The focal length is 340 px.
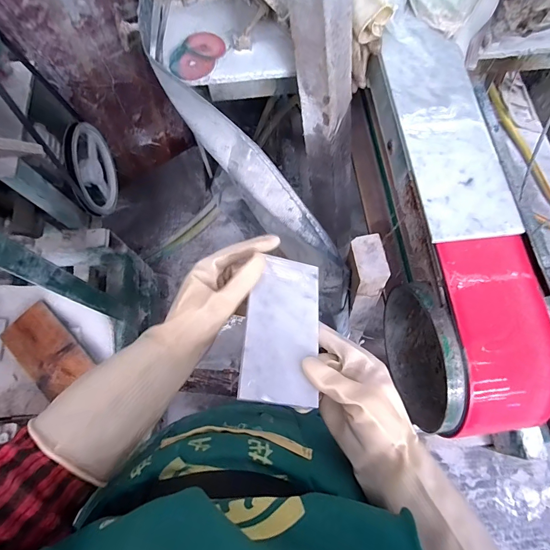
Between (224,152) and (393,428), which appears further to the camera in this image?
(224,152)

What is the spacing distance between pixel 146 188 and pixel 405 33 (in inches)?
46.70

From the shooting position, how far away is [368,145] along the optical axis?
0.965m

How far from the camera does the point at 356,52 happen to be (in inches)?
25.83

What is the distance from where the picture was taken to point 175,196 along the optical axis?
1.440m

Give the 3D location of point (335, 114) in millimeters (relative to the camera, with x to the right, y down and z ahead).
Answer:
(127, -339, 726)

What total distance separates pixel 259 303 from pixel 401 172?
1.387ft

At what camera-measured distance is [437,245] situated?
1.788 feet

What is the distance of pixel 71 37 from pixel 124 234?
0.696m

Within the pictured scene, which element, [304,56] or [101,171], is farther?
[101,171]

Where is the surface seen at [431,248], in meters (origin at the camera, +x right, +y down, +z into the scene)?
(0.246, -0.042, 0.541)

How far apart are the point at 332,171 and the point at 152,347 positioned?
671 mm

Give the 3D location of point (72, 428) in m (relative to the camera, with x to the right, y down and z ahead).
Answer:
(-0.160, 0.122, 0.271)

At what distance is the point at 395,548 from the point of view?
0.211m

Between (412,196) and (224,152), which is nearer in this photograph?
(412,196)

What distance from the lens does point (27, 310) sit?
86.0cm

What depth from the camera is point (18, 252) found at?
0.535 m

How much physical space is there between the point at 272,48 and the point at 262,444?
0.776m

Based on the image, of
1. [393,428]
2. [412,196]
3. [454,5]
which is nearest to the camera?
[393,428]

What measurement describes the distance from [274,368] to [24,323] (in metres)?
0.795

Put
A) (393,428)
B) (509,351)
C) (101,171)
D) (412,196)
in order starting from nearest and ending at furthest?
(393,428)
(509,351)
(412,196)
(101,171)

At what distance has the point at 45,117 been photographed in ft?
2.452

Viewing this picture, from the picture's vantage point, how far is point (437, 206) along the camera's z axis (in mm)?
559
